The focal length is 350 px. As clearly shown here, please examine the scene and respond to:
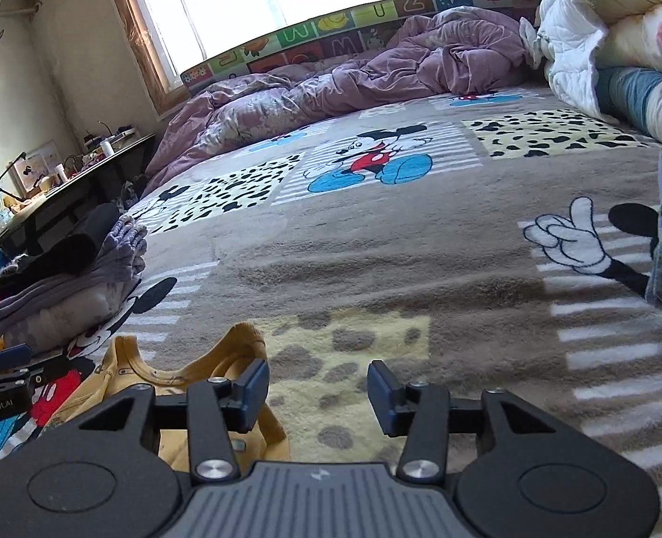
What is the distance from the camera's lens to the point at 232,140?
1.202m

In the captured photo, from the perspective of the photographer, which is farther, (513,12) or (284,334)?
(513,12)

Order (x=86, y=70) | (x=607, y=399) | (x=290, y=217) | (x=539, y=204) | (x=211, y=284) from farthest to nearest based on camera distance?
(x=86, y=70)
(x=290, y=217)
(x=211, y=284)
(x=539, y=204)
(x=607, y=399)

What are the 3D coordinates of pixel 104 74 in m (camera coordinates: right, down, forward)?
(-1.295, -1.151, 1.495)

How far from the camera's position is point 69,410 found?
8.14 inches

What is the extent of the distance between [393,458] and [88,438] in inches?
5.46

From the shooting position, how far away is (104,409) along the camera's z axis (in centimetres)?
6.9

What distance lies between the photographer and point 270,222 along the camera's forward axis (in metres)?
0.450

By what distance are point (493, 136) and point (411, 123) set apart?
25.5 centimetres

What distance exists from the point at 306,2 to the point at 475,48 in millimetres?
829

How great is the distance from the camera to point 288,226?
416mm

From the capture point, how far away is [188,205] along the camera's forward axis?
0.706m

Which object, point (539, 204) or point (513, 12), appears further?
point (513, 12)

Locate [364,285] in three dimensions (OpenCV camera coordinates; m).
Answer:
(0.026, 0.012, 0.276)

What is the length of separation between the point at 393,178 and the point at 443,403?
409mm

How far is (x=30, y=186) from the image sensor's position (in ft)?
4.513

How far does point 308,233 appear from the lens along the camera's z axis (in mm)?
379

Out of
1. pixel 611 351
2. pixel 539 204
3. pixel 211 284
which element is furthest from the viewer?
pixel 211 284

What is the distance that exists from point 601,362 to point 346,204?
0.328 metres

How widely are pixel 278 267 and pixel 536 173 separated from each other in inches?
12.30

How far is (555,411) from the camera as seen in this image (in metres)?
0.138

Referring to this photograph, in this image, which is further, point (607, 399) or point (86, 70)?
point (86, 70)

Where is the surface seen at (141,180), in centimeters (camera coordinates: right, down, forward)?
(-98.5, -47.4, 160.9)
